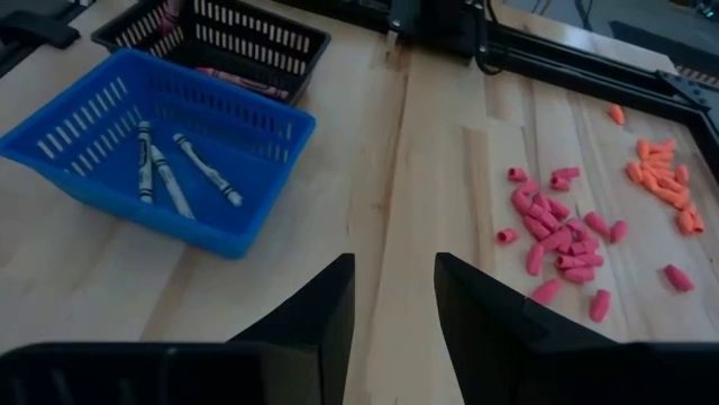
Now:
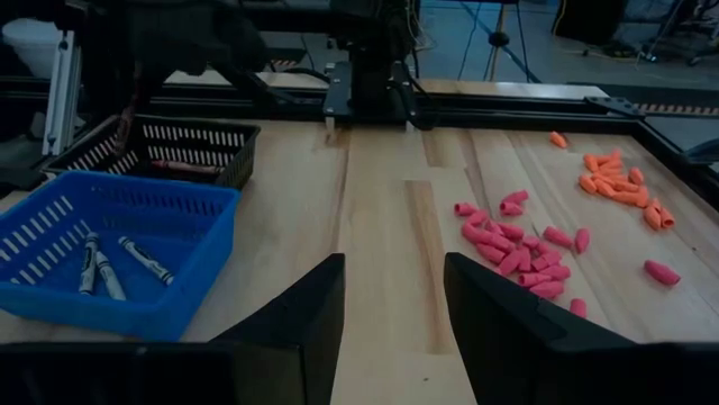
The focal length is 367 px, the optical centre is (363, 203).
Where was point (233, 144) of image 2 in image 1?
[295, 47]
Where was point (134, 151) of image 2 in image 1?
[181, 27]
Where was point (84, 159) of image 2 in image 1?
[132, 30]
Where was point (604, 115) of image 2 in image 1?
[671, 97]
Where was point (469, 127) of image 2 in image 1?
[532, 77]
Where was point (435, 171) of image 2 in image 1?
[492, 123]
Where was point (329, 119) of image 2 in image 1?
[392, 34]
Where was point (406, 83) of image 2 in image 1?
[478, 6]
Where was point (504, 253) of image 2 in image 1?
[549, 232]
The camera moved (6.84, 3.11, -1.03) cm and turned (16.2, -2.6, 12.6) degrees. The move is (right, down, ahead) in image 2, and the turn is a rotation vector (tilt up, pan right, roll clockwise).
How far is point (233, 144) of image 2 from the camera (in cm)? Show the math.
Match in image 1: (295, 47)
Lens distortion: small
With the camera's turn undone = (295, 47) rotated by (-16.2, 2.6, -12.6) degrees = (297, 174)
Shift in x = 297 - 233 = 64 px
Pixels from centre = 297 - 363 = -66 px
Depth = (focal length · move right - pixels from centre · move ahead) / shift = (367 · 6.84 - (-66) · (-1.03)) / 64 = (2510.28 - 67.98) / 64 = 2442.3 / 64 = 38.2 cm
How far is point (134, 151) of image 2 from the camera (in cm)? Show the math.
Match in image 1: (181, 27)
Lens distortion: small
With the camera's turn undone = (181, 27) rotated by (-16.2, 2.6, -12.6) degrees = (194, 180)
Shift in x = 194 - 134 = 60 px
Pixels from centre = 194 - 363 = -169 px
Depth = (focal length · move right - pixels from centre · move ahead) / shift = (367 · 6.84 - (-169) · (-1.03)) / 60 = (2510.28 - 174.07) / 60 = 2336.21 / 60 = 38.9 cm
